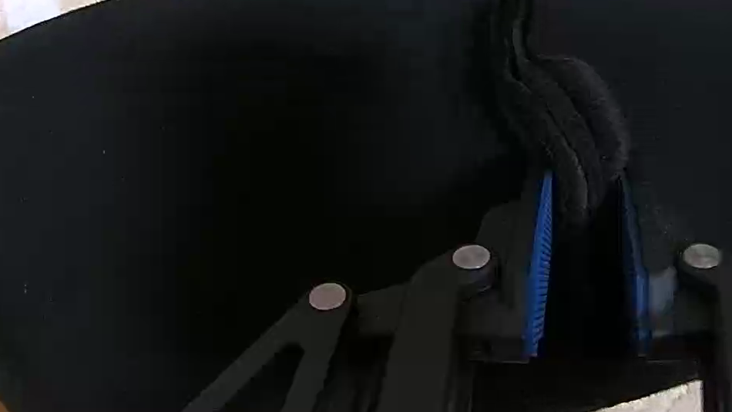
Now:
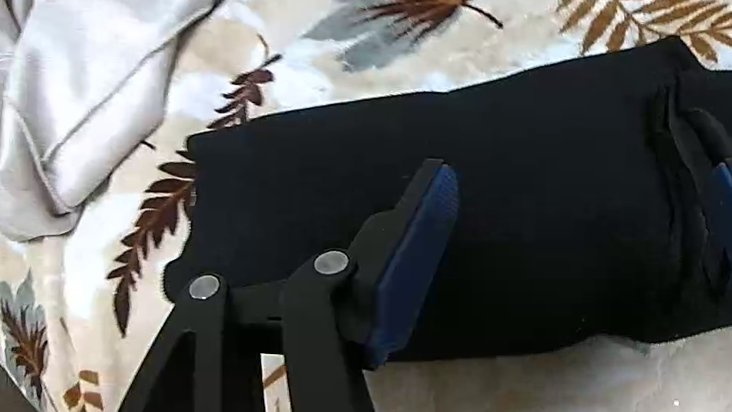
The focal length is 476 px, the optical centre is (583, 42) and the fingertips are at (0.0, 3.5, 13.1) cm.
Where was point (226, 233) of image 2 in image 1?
out of view
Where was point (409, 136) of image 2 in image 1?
[104, 73]
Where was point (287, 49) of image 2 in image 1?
out of view
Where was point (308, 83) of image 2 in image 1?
out of view
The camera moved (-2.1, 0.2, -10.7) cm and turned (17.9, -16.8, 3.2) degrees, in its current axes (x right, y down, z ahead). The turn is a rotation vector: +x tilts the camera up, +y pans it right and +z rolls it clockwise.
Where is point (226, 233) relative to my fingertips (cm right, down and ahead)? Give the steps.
Match in image 1: out of view, so can't triangulate
Depth by eye ≈ 17.3 cm
Right of the camera ≈ -17.7 cm
Down from the camera ≈ 9.5 cm
Offset = (right, down, depth) - fingertips = (-17.7, 9.5, 17.3) - (0.0, 3.5, 13.1) = (-17.7, 6.0, 4.2) cm
Between the fingers? no
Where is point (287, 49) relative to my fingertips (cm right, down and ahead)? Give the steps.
Match in image 1: out of view, so can't triangulate
Depth by eye ≈ 28.3 cm
Right of the camera ≈ -20.4 cm
Down from the camera ≈ 0.5 cm
Offset = (right, down, depth) - fingertips = (-20.4, 0.5, 28.3) - (0.0, 3.5, 13.1) = (-20.4, -3.0, 15.2) cm
Between the fingers? no
